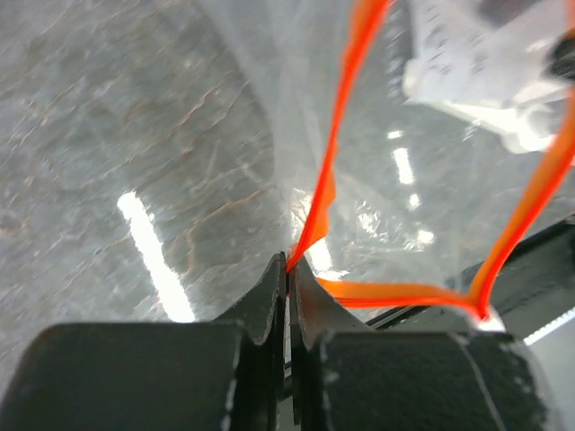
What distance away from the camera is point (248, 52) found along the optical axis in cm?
32.6

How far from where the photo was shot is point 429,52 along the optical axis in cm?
36.7

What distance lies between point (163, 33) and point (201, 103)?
6.6cm

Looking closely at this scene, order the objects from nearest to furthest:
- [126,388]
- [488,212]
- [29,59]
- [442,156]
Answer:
[126,388], [29,59], [442,156], [488,212]

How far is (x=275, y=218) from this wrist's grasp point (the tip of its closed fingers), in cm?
20.5

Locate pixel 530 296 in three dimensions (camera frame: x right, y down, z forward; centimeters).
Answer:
(32.3, 10.9, 47.3)

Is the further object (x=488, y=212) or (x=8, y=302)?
(x=488, y=212)

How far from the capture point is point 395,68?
0.374m

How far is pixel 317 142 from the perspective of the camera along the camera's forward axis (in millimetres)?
357

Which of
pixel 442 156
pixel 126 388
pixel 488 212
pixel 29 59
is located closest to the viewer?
pixel 126 388

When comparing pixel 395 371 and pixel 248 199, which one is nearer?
pixel 395 371

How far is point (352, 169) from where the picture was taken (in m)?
0.372

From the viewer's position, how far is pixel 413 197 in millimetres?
399

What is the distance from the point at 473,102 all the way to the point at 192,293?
1.145 ft

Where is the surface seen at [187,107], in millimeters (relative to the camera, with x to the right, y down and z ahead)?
(-95, -99, 316)

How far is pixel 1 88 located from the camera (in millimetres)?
273

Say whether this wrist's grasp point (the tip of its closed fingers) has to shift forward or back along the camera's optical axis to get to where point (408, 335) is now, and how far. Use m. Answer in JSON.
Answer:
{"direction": "back", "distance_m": 0.116}

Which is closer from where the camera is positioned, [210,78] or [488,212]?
[210,78]

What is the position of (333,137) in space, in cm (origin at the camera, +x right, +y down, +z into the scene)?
(4.2, -8.1, 36.0)

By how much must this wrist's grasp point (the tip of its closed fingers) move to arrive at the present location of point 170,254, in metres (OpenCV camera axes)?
(-0.112, 0.016, 0.176)

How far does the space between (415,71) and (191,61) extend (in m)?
0.219

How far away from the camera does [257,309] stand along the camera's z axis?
0.087m

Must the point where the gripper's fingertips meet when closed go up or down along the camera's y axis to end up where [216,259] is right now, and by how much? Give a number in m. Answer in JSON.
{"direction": "down", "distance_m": 0.022}

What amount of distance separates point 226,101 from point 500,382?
0.329 meters

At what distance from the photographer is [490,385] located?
3.0 cm

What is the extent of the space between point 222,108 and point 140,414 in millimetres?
323

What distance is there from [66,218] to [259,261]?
174mm
